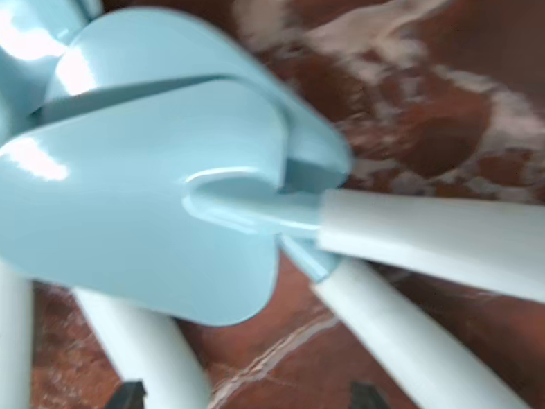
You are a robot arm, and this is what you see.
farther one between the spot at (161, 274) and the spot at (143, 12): the spot at (161, 274)
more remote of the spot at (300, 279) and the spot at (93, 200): the spot at (300, 279)
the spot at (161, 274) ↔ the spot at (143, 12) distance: 2.9 in
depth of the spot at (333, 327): 7.2 in
